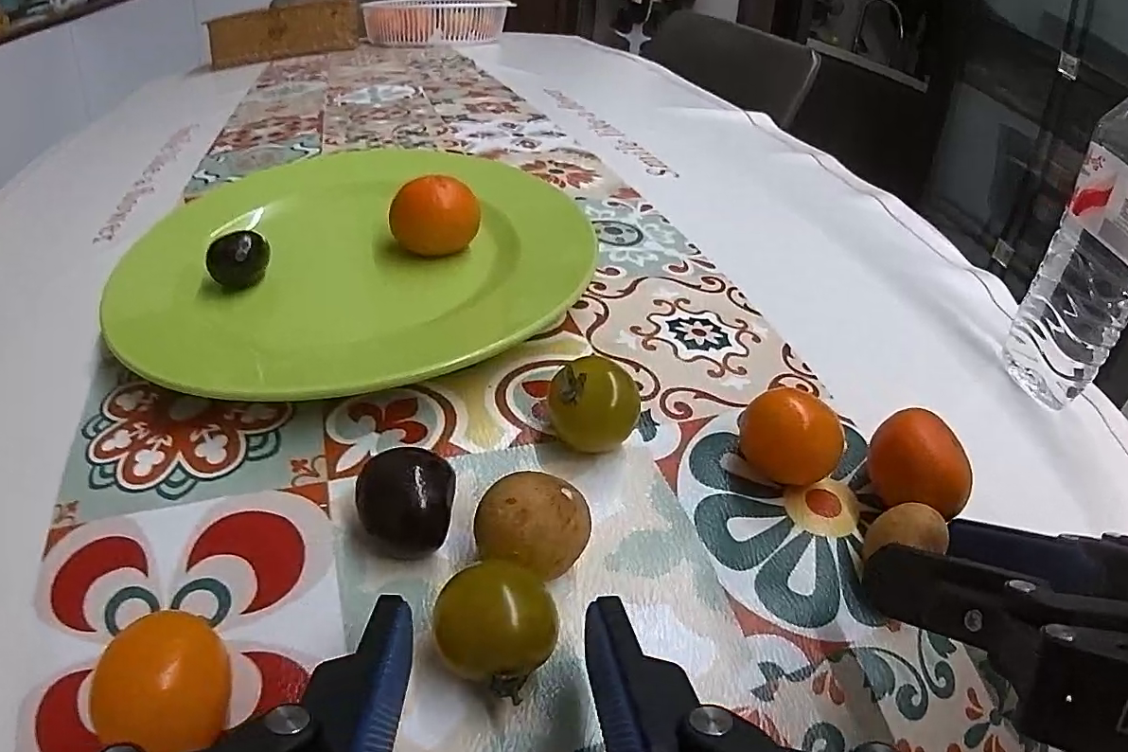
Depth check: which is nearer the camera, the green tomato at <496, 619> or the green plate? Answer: The nearer one is the green tomato.
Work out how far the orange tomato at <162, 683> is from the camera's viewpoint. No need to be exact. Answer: It's roughly 10 cm from the lens.
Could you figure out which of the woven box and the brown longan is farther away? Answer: The woven box is further away.
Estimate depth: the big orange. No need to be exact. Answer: Around 14 cm.
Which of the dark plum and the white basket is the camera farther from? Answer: That would be the white basket.
